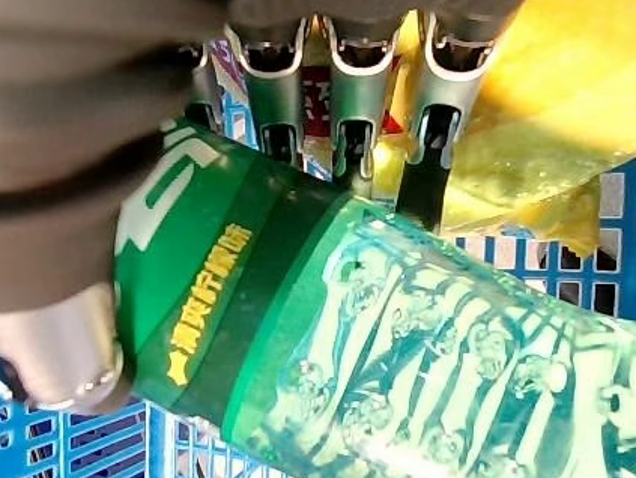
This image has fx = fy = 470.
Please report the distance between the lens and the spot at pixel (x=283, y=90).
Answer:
The camera is 12 cm from the spot at pixel (x=283, y=90).
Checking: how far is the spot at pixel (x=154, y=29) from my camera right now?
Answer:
It's 5 cm away.
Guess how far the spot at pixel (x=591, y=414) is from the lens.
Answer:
The depth is 8 cm.
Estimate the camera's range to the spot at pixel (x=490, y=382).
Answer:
Maybe 9 cm.
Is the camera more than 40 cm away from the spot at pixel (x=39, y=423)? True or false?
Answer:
False
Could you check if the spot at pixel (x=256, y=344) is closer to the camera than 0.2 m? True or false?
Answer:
True
